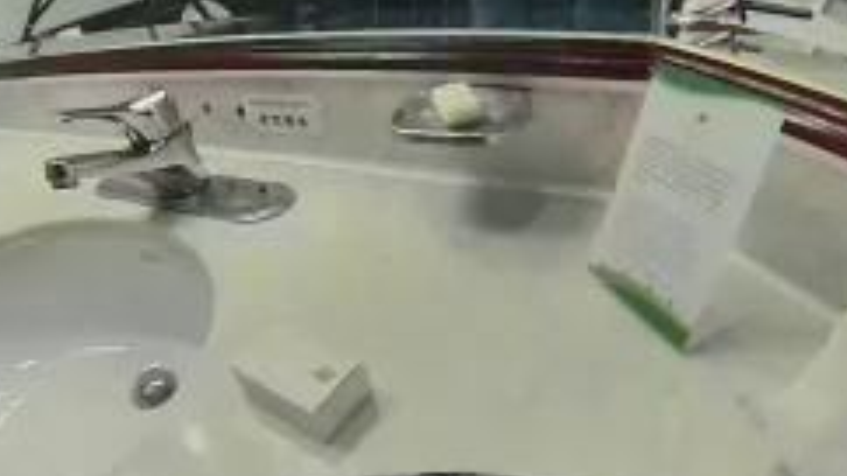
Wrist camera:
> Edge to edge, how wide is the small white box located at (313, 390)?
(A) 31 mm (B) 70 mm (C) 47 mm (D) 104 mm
C
